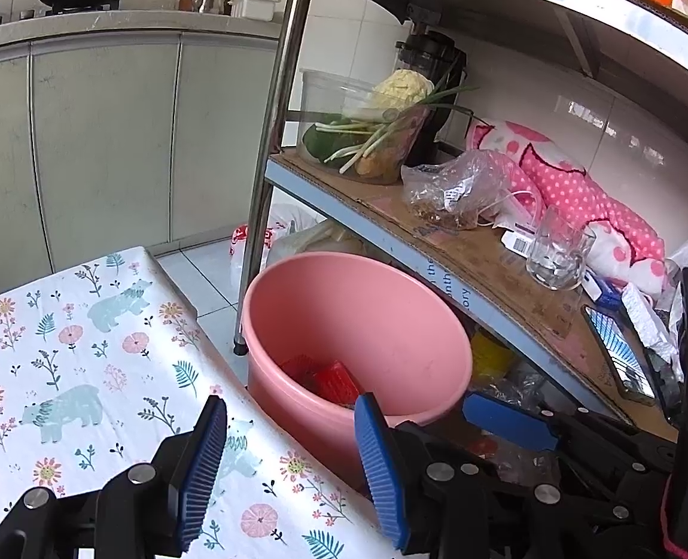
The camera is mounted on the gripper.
camera depth of point column 432, row 214 ... 50.1 centimeters
true distance point column 146, row 128 to point column 49, row 484 ... 94.6 centimeters
distance from camera to point column 49, row 484 ... 14.5 centimeters
